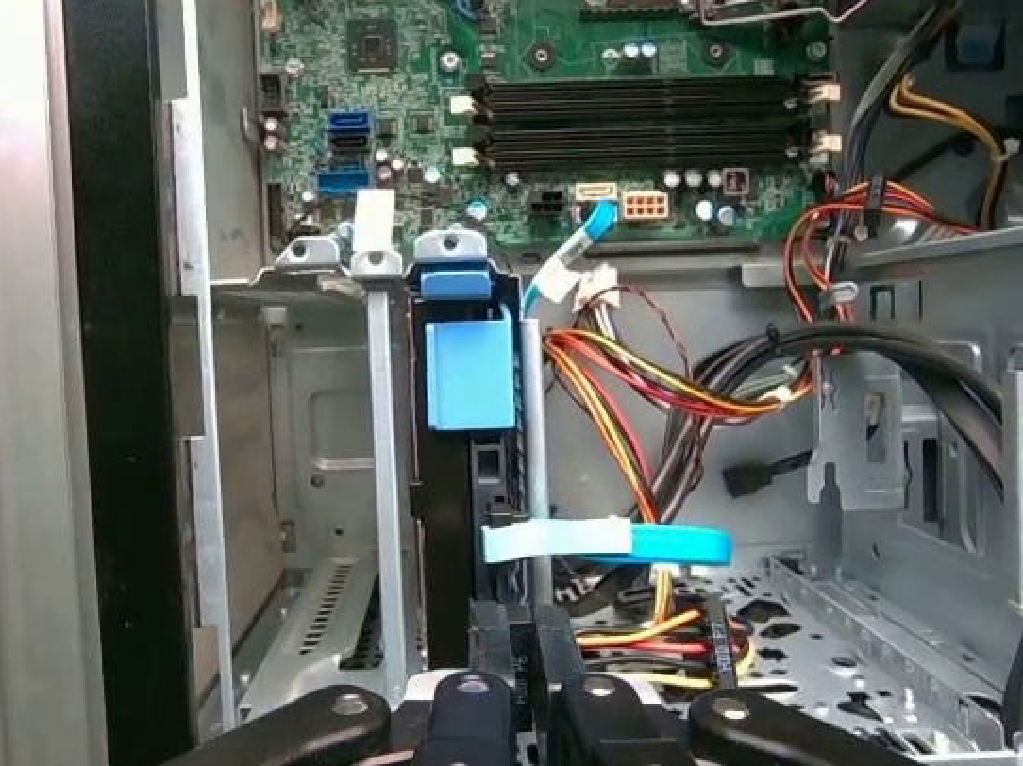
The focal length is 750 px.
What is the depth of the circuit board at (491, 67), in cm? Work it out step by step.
Real size ≈ 24.0 cm
Edges: (261, 67), (827, 67)
Size in the image = 827 - 261 = 566 px
Depth = focal length * real size / size in the image = 750 * 24.0 / 566 = 31.8 cm
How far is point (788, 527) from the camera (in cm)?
34.0
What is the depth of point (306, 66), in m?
0.311
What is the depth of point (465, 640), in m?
0.185
